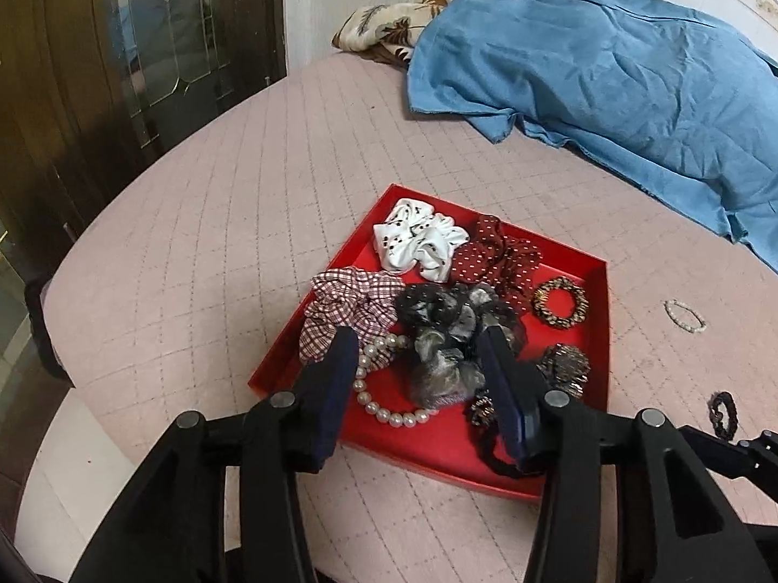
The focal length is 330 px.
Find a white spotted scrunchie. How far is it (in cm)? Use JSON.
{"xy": [419, 241], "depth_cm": 27.0}
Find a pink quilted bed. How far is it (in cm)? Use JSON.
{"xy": [207, 222], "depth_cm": 32.0}
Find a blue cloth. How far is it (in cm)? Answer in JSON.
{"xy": [614, 76], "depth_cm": 45.6}
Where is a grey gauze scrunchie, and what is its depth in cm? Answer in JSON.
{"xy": [449, 347], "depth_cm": 21.1}
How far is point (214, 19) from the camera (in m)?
0.63
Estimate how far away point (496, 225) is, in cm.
30.6
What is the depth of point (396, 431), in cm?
20.2
